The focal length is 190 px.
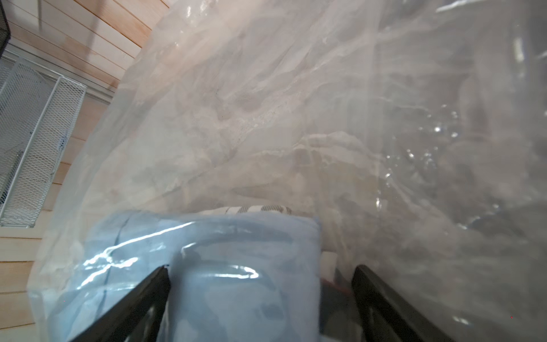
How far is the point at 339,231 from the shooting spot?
0.357 ft

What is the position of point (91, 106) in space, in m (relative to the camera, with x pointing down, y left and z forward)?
(-0.161, 0.472, 0.527)

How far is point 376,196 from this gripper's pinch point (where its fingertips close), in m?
0.07

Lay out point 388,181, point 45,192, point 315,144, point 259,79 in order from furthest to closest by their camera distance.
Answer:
point 45,192, point 259,79, point 315,144, point 388,181

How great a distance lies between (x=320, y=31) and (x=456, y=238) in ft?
0.48

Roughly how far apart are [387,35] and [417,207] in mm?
94

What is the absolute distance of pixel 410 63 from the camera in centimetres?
10.3

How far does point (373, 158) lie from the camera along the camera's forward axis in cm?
10.6

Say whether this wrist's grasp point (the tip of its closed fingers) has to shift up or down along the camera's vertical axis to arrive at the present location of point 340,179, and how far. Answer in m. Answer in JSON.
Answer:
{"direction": "up", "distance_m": 0.045}

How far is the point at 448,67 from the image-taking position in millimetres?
92

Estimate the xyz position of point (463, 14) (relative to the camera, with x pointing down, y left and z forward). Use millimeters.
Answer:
(-70, -99, 93)

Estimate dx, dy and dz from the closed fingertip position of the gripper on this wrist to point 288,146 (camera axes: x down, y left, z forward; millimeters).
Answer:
(-67, -19, 49)

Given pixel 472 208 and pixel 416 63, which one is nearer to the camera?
pixel 472 208

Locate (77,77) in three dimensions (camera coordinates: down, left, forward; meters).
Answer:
(-0.224, 0.485, 0.501)

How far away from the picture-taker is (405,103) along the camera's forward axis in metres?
0.10

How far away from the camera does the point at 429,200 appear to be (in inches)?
3.37

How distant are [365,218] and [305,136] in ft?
0.21

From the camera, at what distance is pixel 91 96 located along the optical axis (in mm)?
525

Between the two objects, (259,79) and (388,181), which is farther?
(259,79)

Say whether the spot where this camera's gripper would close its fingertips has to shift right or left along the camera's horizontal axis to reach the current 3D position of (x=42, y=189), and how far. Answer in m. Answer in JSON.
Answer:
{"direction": "left", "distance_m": 0.517}

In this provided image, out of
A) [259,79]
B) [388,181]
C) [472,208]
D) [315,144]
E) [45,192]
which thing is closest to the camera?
[472,208]

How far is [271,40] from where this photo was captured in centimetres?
18.0

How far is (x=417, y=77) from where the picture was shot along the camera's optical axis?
0.326 feet

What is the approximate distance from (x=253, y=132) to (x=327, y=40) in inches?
3.36

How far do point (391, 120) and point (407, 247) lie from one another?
60mm
